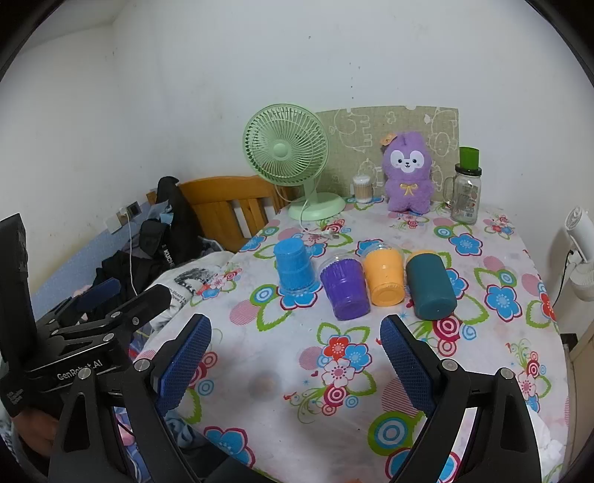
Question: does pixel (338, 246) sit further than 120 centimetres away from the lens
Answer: no

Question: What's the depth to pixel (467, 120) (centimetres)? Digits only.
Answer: 40.7

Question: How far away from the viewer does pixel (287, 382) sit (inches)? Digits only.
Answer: 10.3

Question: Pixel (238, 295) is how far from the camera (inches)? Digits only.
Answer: 17.0

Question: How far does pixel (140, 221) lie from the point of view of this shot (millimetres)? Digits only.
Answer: 1151

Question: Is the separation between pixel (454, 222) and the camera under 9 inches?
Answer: no

